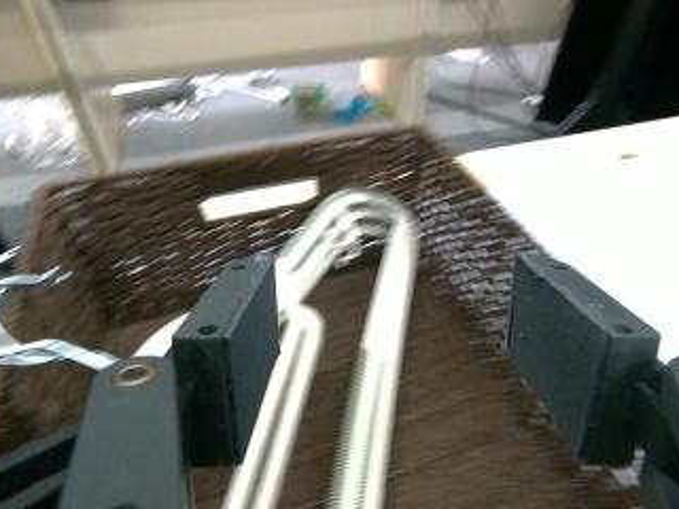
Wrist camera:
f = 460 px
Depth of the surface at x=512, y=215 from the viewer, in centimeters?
25.4 centimeters
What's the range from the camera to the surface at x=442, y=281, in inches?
13.7 inches
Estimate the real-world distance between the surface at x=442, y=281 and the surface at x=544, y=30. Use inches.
67.6 inches
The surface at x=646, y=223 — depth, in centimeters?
44.1 centimeters
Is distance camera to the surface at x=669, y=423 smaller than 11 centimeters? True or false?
true
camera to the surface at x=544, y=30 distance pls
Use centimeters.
166.9 centimeters
